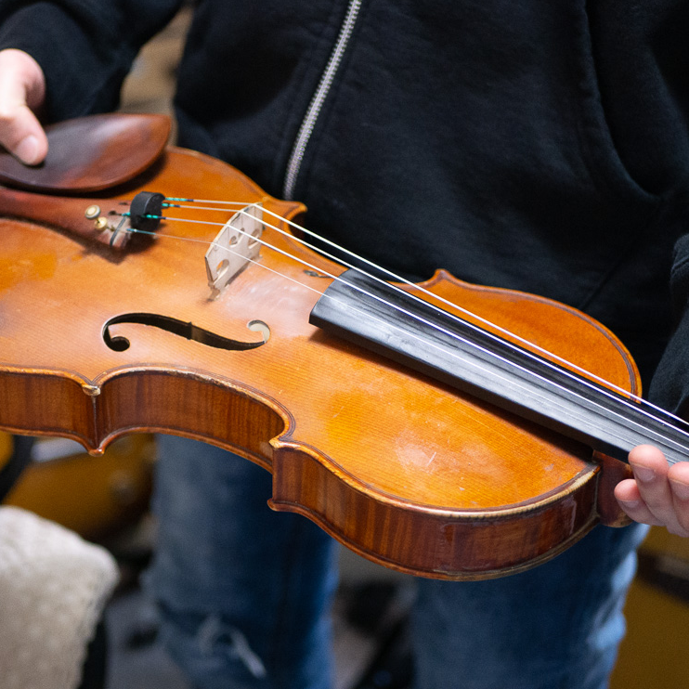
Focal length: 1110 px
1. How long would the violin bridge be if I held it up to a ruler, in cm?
4.3 cm
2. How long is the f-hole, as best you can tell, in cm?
6.7 cm
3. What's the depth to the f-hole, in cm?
46.0 cm
